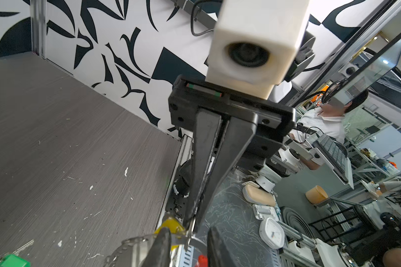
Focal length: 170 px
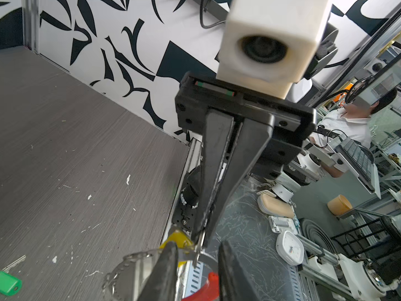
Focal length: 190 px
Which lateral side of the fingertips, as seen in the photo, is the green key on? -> Left.
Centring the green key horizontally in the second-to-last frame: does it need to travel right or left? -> Right.
